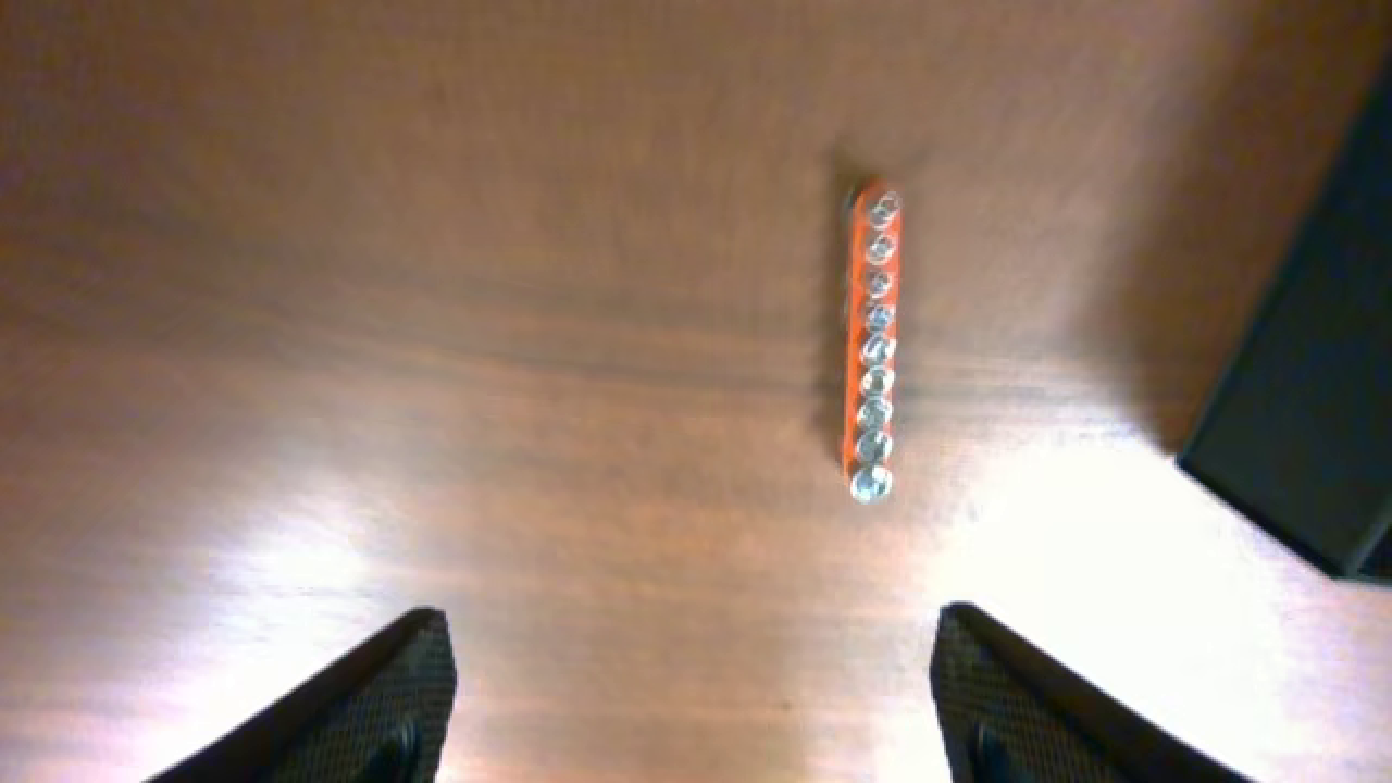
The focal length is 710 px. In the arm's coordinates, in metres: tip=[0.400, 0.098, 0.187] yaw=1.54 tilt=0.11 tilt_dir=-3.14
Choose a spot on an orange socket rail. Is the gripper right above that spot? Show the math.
Orange socket rail: pixel (877, 205)
Spot straight below the gripper: (699, 311)
Error right in the image ≈ 0.062 m
Error up in the image ≈ 0.042 m
Image right, in the arm's axes = (cos(yaw), sin(yaw)) = (cos(1.54), sin(1.54)) = (0.031, 1.000)
Image up, in the arm's axes = (-sin(yaw), cos(yaw)) = (-1.000, 0.031)
Move = error right × image right + error up × image up = 0.062 × (0.031, 1.000) + 0.042 × (-1.000, 0.031) = (-0.040, 0.063) m
New position = tip + move = (0.400, 0.098) + (-0.040, 0.063) = (0.360, 0.161) m
Length of the move = √((-0.040)² + 0.063²) = 0.075 m
Lined up (within 0.02 m)? 0.075 ≥ 0.02, so no
